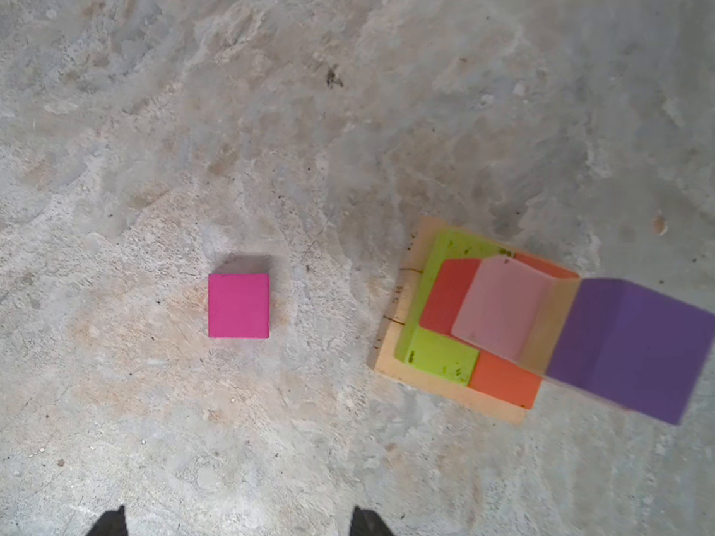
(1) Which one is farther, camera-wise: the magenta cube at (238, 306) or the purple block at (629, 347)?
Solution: magenta cube
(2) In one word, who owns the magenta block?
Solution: Unknown
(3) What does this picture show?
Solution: A stack of colorful blocks and a separate magenta block sit on a mottled gray and tan surface, seen from above.
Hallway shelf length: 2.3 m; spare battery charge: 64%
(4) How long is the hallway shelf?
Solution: The hallway shelf is 2.3 m long.
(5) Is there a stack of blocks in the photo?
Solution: Yes, there is.
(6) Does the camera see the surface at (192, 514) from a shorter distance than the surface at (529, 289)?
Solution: No.
